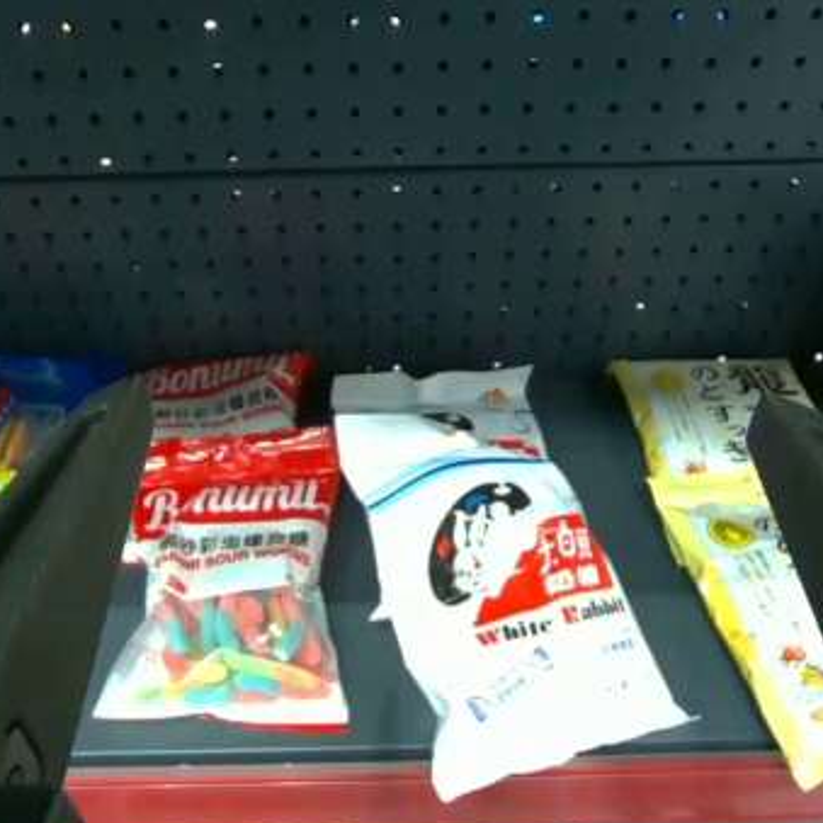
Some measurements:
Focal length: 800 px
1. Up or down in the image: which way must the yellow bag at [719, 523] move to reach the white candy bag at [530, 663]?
Down.
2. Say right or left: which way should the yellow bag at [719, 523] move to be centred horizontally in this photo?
Left.
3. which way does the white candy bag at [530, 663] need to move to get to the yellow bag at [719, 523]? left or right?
Right.
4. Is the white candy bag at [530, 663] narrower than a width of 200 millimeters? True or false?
True.
